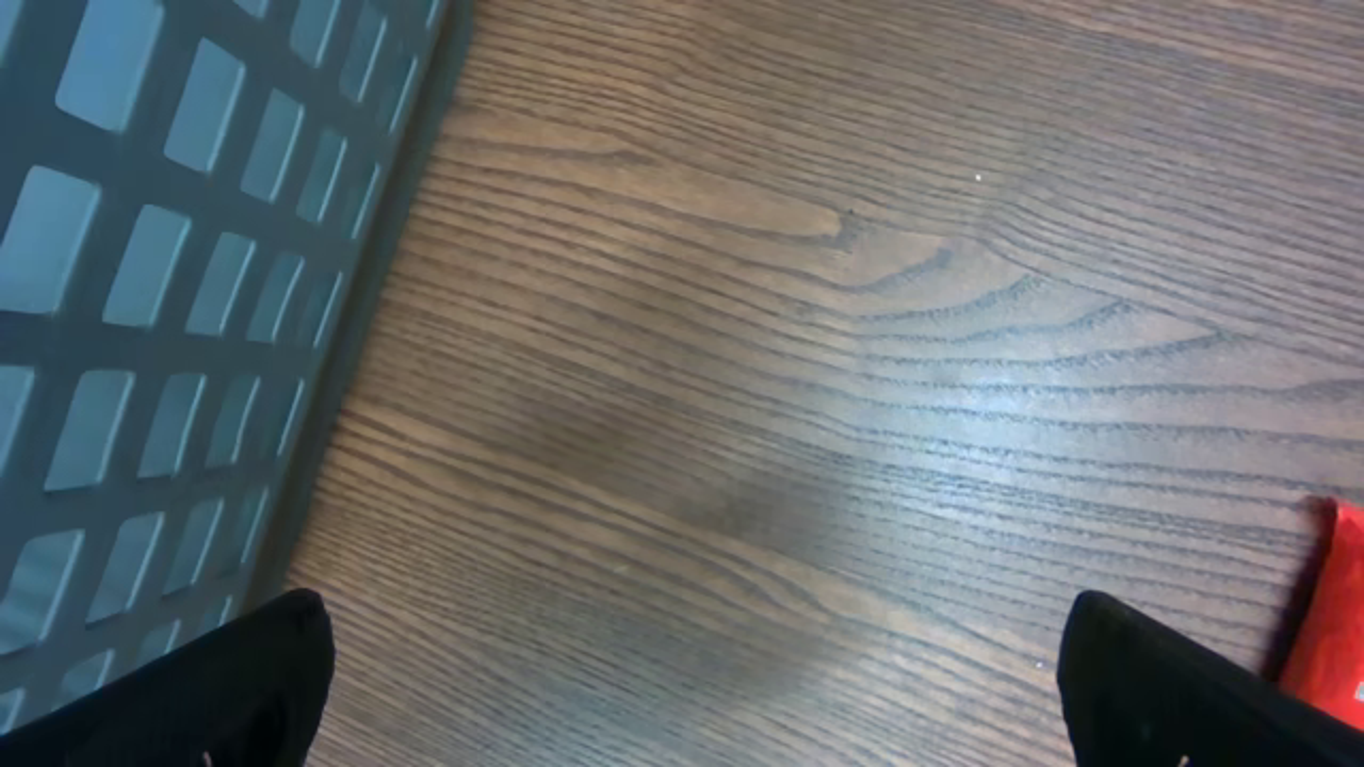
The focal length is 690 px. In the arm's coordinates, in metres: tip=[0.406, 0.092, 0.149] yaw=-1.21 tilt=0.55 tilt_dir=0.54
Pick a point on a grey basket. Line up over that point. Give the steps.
Grey basket: pixel (220, 120)
Where the gripper would land: (729, 514)
Gap right in the image ≈ -0.107 m
Gap up in the image ≈ 0.096 m
Image right, in the arm's axes = (cos(yaw), sin(yaw)) = (cos(-1.21), sin(-1.21)) = (0.353, -0.936)
Image up, in the arm's axes = (-sin(yaw), cos(yaw)) = (0.936, 0.353)
Move = gap right · image right + gap up · image up = -0.107 · (0.353, -0.936) + 0.096 · (0.936, 0.353) = (0.052, 0.134) m
Target = tip + move = (0.406, 0.092) + (0.052, 0.134) = (0.458, 0.226) m
Length of the move = √(0.052² + 0.134²) = 0.144 m
Lined up before the move (within 0.02 m)? 0.144 ≥ 0.02, so no
